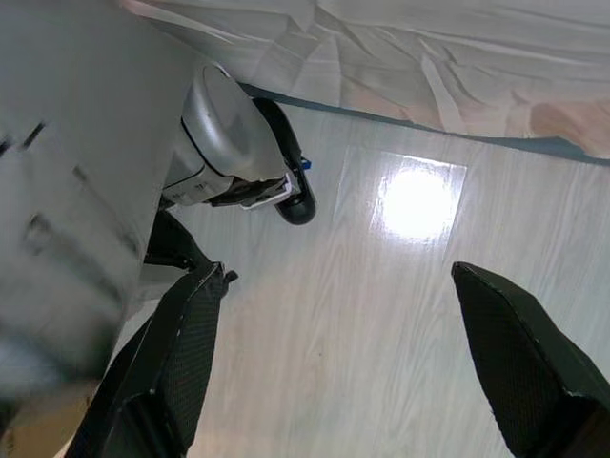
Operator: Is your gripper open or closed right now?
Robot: My gripper is open.
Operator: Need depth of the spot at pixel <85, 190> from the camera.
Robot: 10 centimetres
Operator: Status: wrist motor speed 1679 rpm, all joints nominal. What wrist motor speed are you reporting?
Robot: My wrist motor speed is 1679 rpm.
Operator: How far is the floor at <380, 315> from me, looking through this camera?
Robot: 71 centimetres
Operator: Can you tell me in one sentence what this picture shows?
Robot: It shows a pale wood-grain floor seen between two black gripper fingers, with a silver-and-black object on the left and wrinkled translucent sheeting along the top.
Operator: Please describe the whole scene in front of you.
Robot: I'm looking at a light wood-grain floor with a bright patch of reflected light on it. A silver-and-black device-like object is at the upper left, partly hidden by a blurry grey surface close to the camera. Wrinkled, translucent whitish sheeting runs across the top, and my two dark fingers reach in from the lower left and right.
